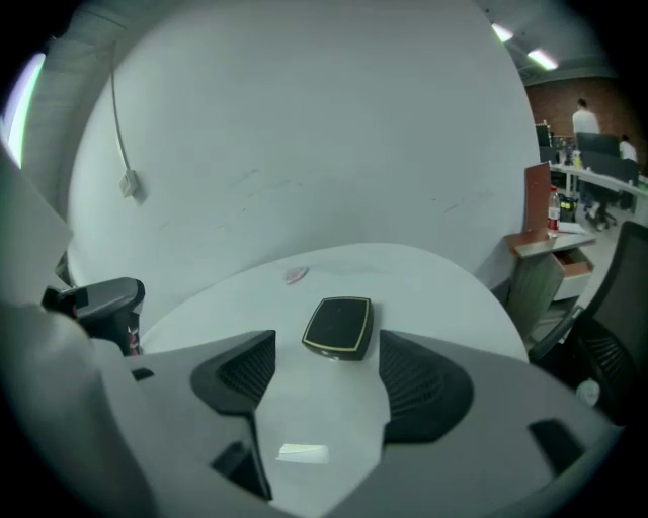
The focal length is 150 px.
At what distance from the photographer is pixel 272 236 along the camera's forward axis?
46.9cm

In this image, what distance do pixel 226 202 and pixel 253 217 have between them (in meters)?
0.10

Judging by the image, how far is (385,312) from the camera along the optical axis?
0.16 metres

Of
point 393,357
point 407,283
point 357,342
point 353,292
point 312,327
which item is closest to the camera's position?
point 393,357

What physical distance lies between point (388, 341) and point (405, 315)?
0.273 ft

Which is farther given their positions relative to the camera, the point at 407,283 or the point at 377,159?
the point at 377,159

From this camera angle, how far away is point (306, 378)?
0.408 feet

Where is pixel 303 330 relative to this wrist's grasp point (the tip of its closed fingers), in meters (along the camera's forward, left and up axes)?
(0.077, 0.020, -0.043)

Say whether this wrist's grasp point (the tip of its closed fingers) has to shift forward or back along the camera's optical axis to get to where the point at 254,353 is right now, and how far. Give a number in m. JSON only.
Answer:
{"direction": "back", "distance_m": 0.040}

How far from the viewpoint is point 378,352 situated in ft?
0.40

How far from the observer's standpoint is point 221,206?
422 millimetres

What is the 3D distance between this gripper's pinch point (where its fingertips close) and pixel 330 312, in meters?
0.06

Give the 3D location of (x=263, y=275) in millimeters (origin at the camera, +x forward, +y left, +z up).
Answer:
(403, 166, -55)

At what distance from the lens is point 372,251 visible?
284 mm

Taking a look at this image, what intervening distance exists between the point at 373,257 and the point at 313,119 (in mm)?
390

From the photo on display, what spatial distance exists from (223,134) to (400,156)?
0.52 meters

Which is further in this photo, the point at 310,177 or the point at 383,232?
the point at 383,232

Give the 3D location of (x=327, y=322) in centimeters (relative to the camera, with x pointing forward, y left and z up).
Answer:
(15.3, -0.4, -7.1)

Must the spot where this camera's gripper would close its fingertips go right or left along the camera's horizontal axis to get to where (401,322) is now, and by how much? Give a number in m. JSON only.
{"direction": "right", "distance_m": 0.086}

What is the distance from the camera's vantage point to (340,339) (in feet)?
0.43

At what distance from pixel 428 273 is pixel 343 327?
5.15 inches

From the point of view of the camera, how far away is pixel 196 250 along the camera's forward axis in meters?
0.48

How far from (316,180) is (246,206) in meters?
0.23

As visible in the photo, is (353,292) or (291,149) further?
(291,149)

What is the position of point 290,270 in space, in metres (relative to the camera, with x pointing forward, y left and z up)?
(0.347, 0.078, -0.035)

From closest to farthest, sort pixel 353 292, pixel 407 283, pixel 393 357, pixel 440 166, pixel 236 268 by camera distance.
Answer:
pixel 393 357, pixel 407 283, pixel 353 292, pixel 440 166, pixel 236 268

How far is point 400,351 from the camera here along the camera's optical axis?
6.4 centimetres
